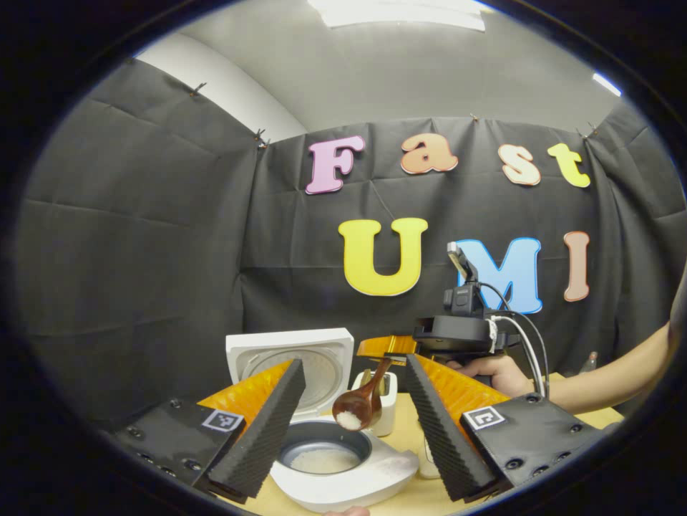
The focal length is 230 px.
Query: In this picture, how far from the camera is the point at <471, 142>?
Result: About 81.4 cm.
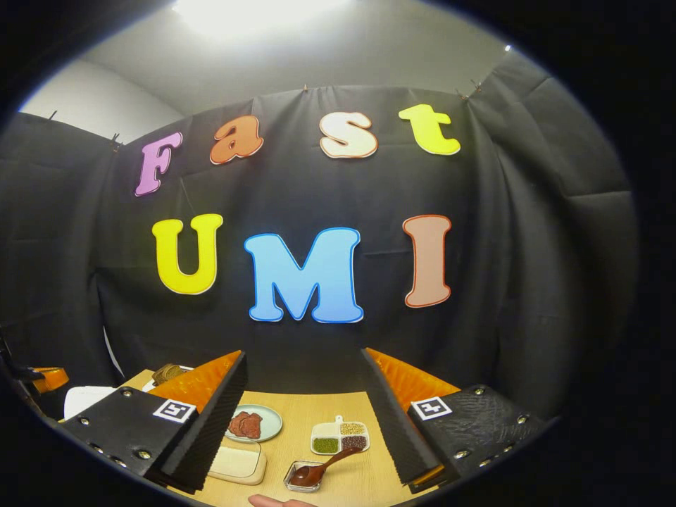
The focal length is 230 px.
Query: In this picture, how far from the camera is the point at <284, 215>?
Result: About 63.6 cm.
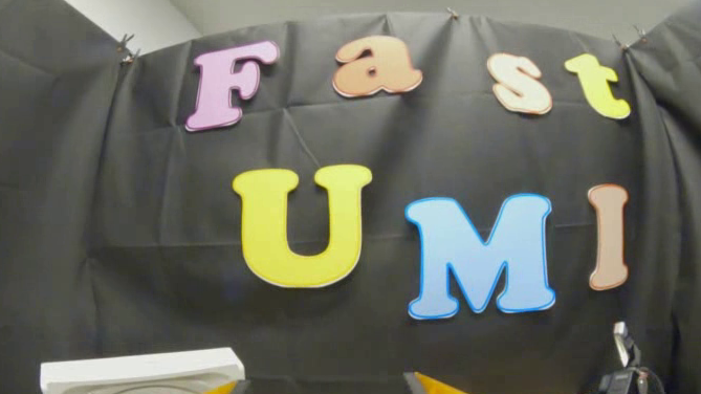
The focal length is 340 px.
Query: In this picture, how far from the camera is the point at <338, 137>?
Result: About 87.9 cm.
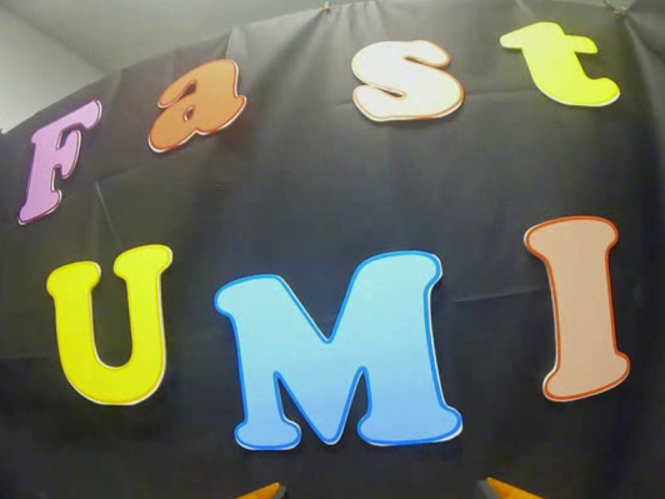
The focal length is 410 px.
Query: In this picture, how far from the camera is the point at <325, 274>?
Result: About 56.9 cm.
